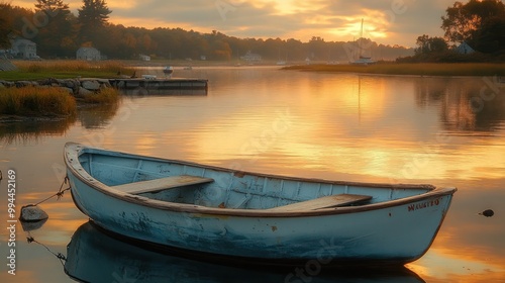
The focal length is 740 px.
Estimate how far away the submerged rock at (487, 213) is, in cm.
1275.0
